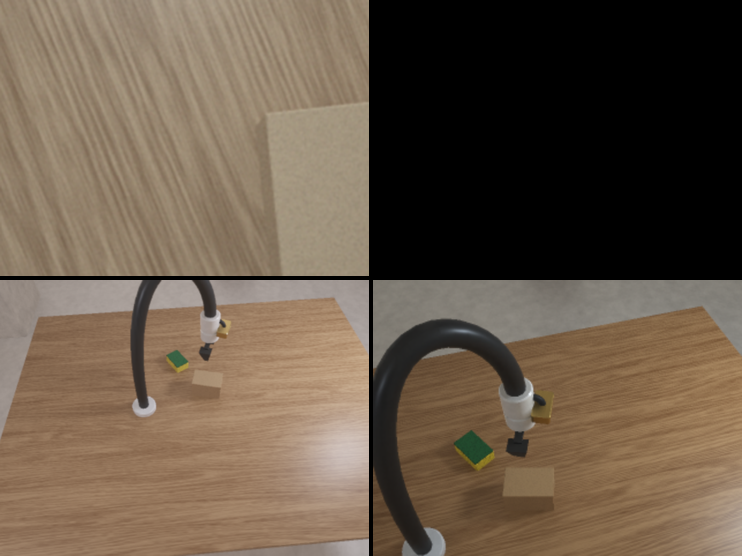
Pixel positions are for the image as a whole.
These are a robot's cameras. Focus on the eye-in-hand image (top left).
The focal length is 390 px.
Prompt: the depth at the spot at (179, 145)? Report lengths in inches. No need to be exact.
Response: 10 inches.

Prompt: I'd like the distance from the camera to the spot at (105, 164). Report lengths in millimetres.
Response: 263 millimetres.

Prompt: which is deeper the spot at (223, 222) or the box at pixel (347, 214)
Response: The spot at (223, 222).

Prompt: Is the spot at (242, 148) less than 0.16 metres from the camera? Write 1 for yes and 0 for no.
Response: 0

